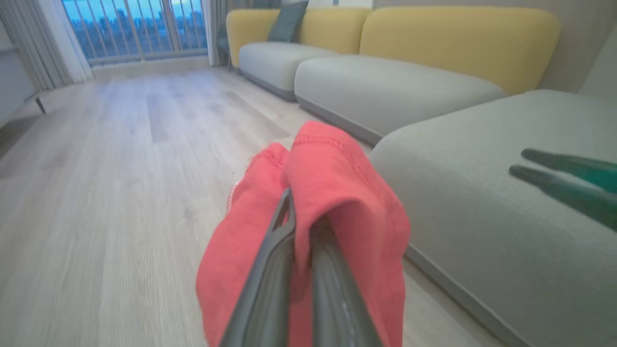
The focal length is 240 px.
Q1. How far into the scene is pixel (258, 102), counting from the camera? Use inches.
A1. 76.6 inches

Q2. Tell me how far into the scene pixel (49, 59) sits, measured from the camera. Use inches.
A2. 89.3 inches

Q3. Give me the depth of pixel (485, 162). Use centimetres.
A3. 46.3 centimetres

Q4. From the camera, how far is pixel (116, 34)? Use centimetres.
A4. 282.8 centimetres

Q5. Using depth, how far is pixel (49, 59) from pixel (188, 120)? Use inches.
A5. 83.2 inches

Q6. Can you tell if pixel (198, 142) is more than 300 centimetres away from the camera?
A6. no

